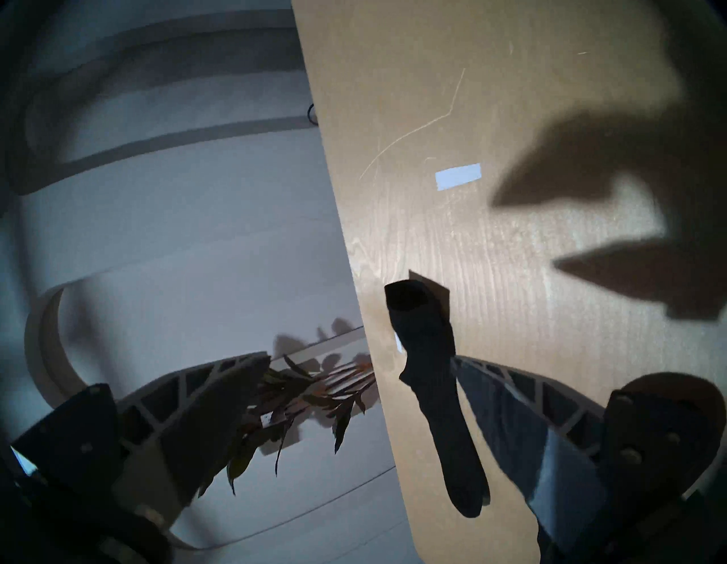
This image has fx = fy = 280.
Looking at this photo, what's the depth of the surface at x=603, y=206, in m? Format: JSON
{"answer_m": 0.12}
Now find how far the surface at x=265, y=413 is from the surface at x=330, y=443. (in m) Format: JSON
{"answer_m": 0.76}
Looking at this photo, what's the depth of the surface at x=499, y=358, in m? Format: JSON
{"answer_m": 0.21}
